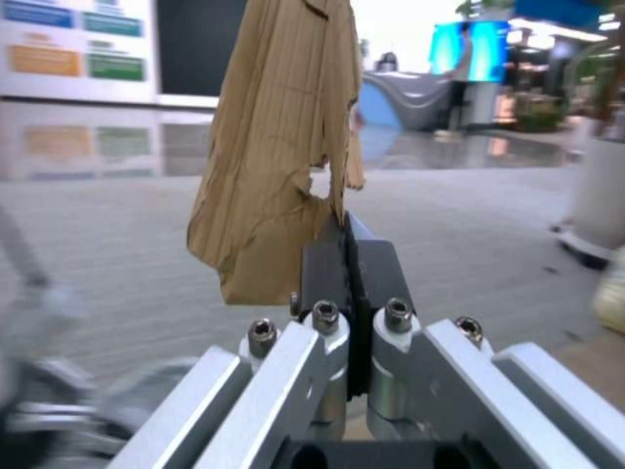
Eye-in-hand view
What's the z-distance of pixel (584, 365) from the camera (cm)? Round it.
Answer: 100cm.
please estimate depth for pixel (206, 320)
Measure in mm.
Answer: 1067mm.
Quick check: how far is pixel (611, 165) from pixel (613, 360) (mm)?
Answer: 837mm.
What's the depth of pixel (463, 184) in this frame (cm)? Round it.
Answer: 297cm.
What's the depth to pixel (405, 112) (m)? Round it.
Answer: 4.98m.
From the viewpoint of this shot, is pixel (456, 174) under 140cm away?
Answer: Nope.
